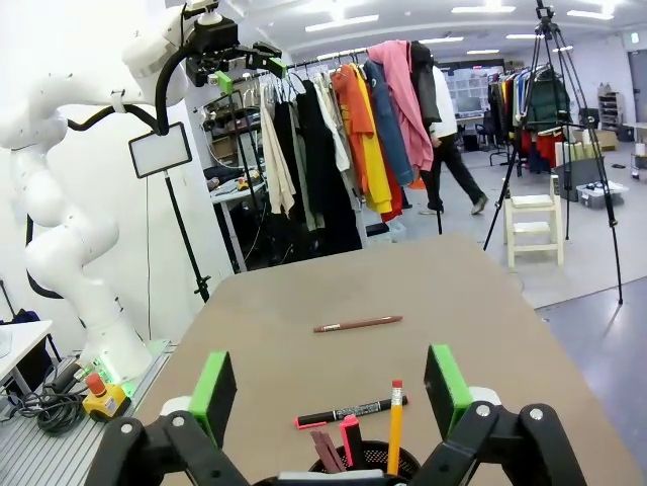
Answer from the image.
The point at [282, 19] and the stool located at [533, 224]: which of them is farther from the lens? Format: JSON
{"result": "point at [282, 19]"}
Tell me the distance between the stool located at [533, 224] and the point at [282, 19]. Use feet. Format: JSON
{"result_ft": 12.0}
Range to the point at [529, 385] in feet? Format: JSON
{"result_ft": 1.2}
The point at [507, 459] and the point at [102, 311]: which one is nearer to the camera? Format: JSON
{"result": "point at [507, 459]"}
